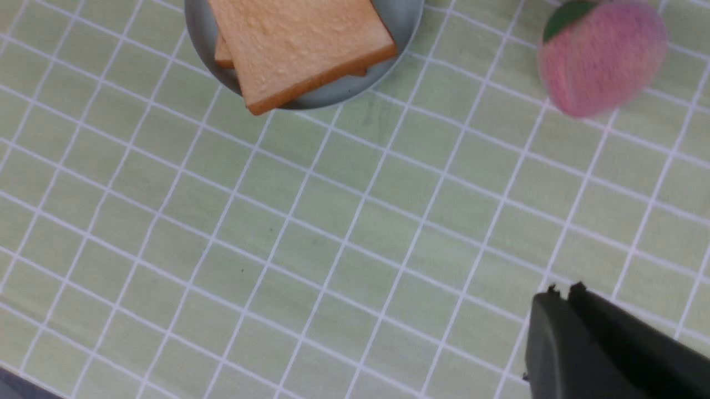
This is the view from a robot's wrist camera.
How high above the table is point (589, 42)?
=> 7.0 cm
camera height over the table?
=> 38.6 cm
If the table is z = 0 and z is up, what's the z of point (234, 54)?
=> 3.6 cm
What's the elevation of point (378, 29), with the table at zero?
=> 3.7 cm
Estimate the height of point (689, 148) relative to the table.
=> 0.0 cm
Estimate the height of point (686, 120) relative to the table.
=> 0.0 cm
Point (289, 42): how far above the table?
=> 3.6 cm
